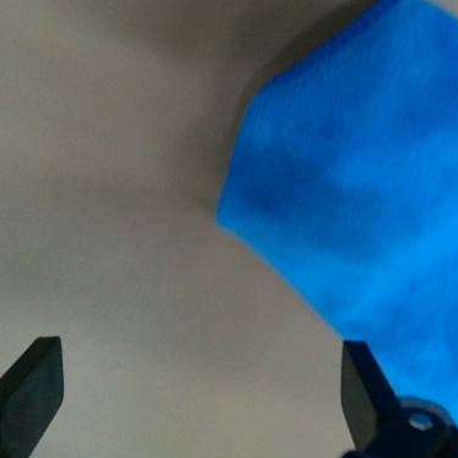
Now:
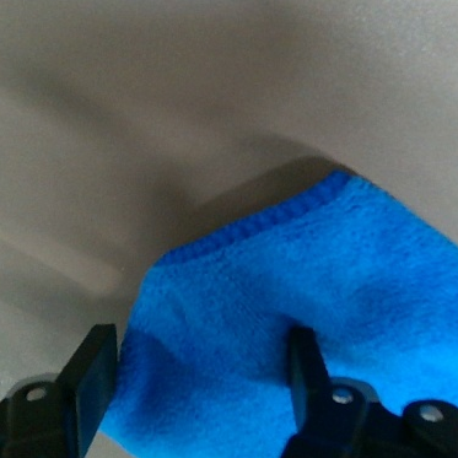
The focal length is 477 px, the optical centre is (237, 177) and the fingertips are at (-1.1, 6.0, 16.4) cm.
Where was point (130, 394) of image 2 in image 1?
[243, 191]
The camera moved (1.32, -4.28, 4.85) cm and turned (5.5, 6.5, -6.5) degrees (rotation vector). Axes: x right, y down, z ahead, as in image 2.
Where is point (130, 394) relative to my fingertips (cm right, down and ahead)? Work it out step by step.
In image 1: (243, 191)
Lens distortion: small
Corrected for the turn = (243, 191) rotated by (-5.5, -6.5, 6.5) degrees = (184, 235)
Disparity in y = 235 - 394 = -159 px
Pixels from centre = 235 - 177 = 58 px
Depth = (focal length * move down - pixels from centre * move ahead) / disparity = (477 * (-4.28) - 58 * 4.85) / (-159) = (-2041.56 - 281.3) / (-159) = -2322.86 / (-159) = 14.6 cm
Right of the camera = (x - centre x) * depth / focal length = (130 - 237) * 14.6 / 477 = -3.3 cm
Down from the camera = (y - centre y) * depth / focal length = (394 - 177) * 14.6 / 477 = 6.6 cm
Offset = (right, down, depth) - fingertips = (-3.3, 6.6, 14.6) - (-1.1, 6.0, 16.4) = (-2.2, 0.6, -1.8) cm
Between the fingers? maybe
